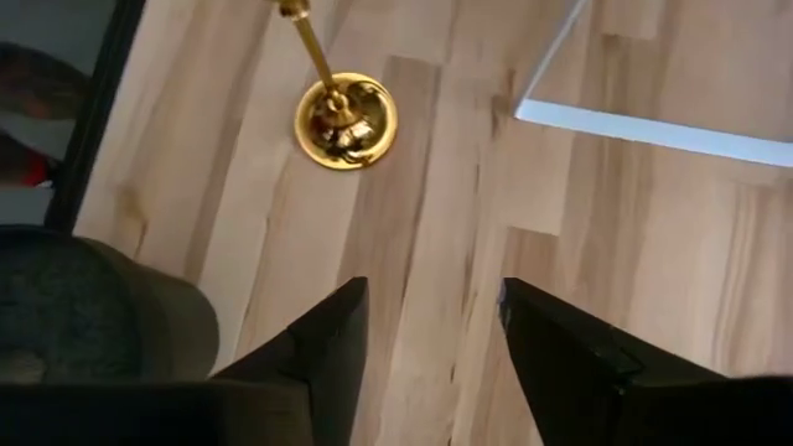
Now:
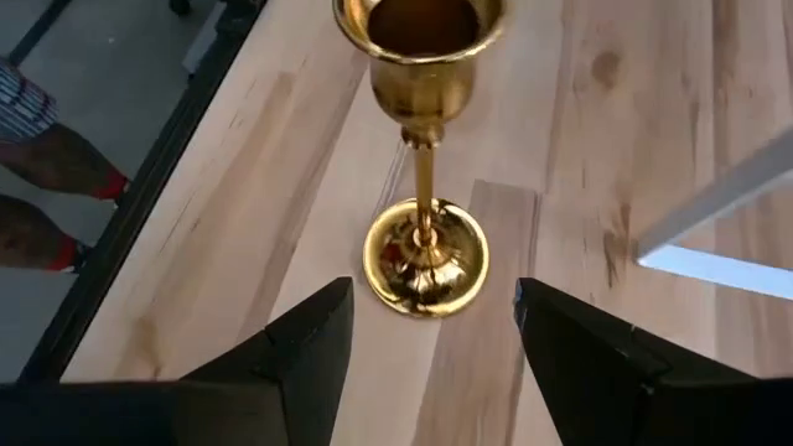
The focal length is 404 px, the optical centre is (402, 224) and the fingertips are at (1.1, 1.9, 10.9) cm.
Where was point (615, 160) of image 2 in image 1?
[506, 32]
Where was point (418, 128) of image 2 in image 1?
[287, 2]
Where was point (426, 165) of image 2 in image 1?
[308, 36]
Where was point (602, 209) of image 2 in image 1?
[492, 75]
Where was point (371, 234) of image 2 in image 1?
[299, 110]
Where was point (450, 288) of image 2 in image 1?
[363, 139]
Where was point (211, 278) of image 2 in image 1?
[175, 150]
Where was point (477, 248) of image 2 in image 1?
[382, 112]
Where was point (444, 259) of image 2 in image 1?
[356, 119]
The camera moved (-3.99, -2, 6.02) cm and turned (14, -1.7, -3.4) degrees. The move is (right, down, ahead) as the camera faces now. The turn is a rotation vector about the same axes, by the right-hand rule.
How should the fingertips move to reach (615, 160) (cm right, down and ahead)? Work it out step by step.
In image 1: (506, 32)
Lens distortion: small
Corrected for the turn = (506, 32) rotated by (-14, 1.7, 3.4) degrees = (518, 148)
Shift in x = 518 - 615 = -97 px
Pixels from centre = 518 - 402 = 116 px
Depth = (focal length * move right - pixels from centre * move ahead) / shift = (404 * (-3.99) - 116 * 6.02) / (-97) = (-1611.96 - 698.32) / (-97) = -2310.28 / (-97) = 23.8 cm
Right of the camera ≈ 12.7 cm
Down from the camera ≈ -3.8 cm
Offset = (right, down, depth) - fingertips = (12.7, -3.8, 23.8) - (1.1, 1.9, 10.9) = (11.6, -5.7, 12.9) cm
Between the fingers? no
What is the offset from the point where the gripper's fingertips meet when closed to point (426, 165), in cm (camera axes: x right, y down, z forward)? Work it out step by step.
In image 1: (308, 36)
Lens distortion: small
Corrected for the turn = (308, 36) rotated by (-14, 1.7, 3.4) degrees = (335, 142)
Shift in x = 335 - 426 = -91 px
Pixels from centre = 335 - 402 = -67 px
Depth = (focal length * move right - pixels from centre * move ahead) / shift = (404 * (-3.99) - (-67) * 6.02) / (-91) = (-1611.96 - (-403.34)) / (-91) = -1208.62 / (-91) = 13.3 cm
Right of the camera = (x - centre x) * depth / focal length = (426 - 402) * 13.3 / 404 = 0.8 cm
Down from the camera = (y - centre y) * depth / focal length = (165 - 224) * 13.3 / 404 = -1.9 cm
Offset = (right, down, depth) - fingertips = (0.8, -1.9, 13.3) - (1.1, 1.9, 10.9) = (-0.3, -3.8, 2.4) cm
Between the fingers? no
